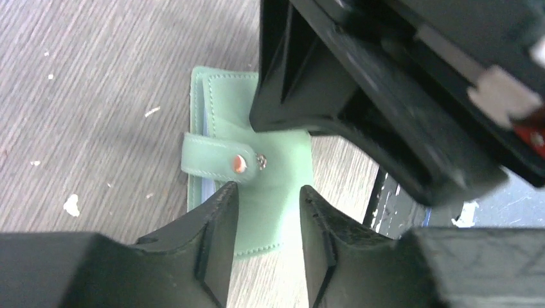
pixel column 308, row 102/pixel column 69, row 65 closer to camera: Pixel column 308, row 102
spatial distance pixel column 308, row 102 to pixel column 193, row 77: 9.1 centimeters
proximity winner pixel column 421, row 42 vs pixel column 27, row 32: Pixel column 421, row 42
